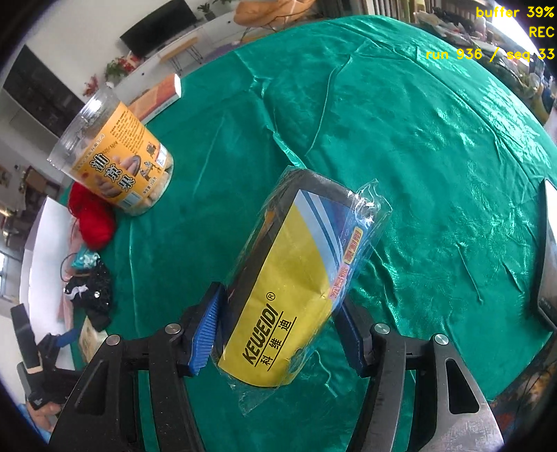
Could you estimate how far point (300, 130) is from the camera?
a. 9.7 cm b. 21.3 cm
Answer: b.
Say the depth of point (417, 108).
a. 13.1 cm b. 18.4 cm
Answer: b.
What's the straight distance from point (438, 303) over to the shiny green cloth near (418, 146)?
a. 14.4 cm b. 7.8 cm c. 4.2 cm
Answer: a.
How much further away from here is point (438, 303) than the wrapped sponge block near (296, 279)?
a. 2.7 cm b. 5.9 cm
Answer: a.
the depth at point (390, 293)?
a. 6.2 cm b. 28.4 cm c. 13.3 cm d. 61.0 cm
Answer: c.
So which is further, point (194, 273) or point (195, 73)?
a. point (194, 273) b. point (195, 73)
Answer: b.
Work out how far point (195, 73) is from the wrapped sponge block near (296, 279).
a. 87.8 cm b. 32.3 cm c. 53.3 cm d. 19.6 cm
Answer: c.
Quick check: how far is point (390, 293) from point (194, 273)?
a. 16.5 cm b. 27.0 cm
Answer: a.
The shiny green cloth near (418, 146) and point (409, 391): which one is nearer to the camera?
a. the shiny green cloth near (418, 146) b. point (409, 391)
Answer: b.
